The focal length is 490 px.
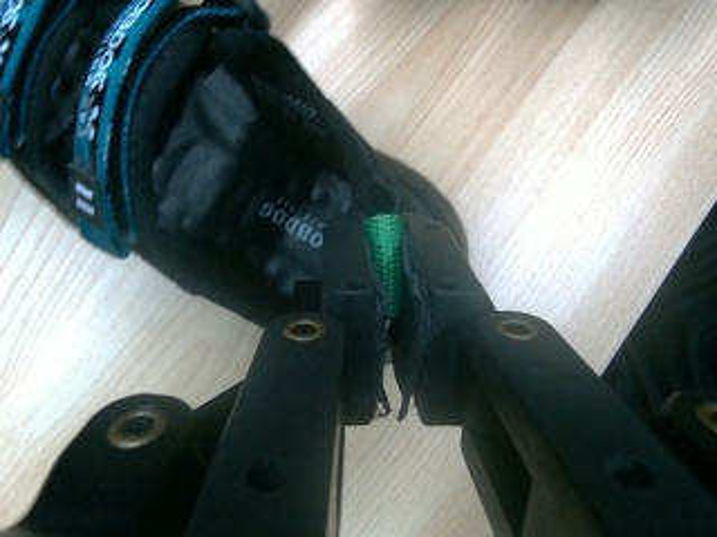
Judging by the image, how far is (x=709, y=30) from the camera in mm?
198

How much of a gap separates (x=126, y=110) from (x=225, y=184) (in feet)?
0.110

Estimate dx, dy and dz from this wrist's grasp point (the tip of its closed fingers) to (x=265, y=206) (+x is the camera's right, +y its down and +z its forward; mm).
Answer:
(-32, -15, 43)

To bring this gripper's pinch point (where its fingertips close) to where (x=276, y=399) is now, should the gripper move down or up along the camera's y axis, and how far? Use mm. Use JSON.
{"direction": "down", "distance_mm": 22}

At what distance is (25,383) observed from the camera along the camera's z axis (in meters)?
0.180

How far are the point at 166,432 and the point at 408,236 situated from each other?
0.066 metres

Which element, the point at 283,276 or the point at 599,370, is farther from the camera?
the point at 599,370

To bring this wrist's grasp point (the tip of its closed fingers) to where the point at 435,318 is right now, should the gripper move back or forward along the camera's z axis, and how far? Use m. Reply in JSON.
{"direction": "back", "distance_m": 0.023}

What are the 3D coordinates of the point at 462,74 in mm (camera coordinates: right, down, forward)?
(42, -77, 195)

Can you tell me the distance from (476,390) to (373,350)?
19 millimetres

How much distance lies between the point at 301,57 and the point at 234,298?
10.5cm

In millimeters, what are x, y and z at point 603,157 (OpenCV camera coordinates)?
(96, -44, 192)

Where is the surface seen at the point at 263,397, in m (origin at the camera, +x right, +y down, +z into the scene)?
(-0.013, 0.017, 0.064)

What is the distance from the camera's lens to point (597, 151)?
193 mm

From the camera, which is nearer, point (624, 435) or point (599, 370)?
point (624, 435)

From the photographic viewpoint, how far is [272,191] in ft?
0.490

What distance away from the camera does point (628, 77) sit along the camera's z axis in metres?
0.196

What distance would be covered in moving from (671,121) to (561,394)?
0.589ft

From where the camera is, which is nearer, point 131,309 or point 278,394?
point 278,394

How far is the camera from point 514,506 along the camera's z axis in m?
0.070

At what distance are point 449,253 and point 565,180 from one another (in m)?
0.117

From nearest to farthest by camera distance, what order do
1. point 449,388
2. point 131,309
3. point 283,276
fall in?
point 449,388 < point 283,276 < point 131,309

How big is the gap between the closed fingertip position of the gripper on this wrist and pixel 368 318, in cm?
2.6

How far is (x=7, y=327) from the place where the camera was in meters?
0.182

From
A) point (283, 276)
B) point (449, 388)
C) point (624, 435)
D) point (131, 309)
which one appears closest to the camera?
point (624, 435)

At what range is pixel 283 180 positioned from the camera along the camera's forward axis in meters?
0.147

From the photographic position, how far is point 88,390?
180mm
